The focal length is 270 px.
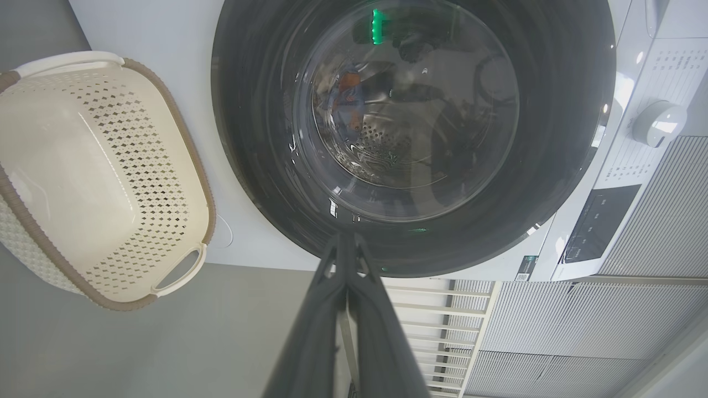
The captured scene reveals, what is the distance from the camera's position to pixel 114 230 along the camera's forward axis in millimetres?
433

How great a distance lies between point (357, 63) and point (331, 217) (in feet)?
0.734

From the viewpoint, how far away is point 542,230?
406mm

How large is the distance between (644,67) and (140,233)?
29.11 inches

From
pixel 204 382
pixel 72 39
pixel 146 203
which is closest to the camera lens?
pixel 72 39

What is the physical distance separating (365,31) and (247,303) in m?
0.769

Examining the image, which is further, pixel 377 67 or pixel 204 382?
pixel 204 382

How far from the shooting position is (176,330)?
53.4 centimetres

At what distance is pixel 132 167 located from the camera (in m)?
0.430

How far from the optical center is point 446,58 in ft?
1.068

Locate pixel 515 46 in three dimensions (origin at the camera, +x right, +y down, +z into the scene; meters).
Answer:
(0.169, -0.153, 0.273)

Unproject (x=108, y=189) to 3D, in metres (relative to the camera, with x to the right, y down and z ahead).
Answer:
(-0.395, -0.006, 0.422)

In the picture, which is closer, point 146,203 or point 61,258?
point 61,258

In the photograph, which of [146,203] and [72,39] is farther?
[146,203]

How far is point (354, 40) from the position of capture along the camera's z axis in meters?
0.323

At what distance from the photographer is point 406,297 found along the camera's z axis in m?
1.597

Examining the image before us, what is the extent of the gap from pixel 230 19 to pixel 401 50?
0.198 metres

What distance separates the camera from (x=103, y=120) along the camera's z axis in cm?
37.5

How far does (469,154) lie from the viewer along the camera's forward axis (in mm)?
359

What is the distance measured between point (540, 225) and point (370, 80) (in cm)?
29.2

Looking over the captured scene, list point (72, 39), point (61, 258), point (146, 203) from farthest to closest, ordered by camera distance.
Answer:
point (146, 203), point (72, 39), point (61, 258)

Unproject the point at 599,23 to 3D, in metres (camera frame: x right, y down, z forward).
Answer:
(0.233, -0.161, 0.239)

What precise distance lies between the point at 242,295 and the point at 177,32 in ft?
2.179
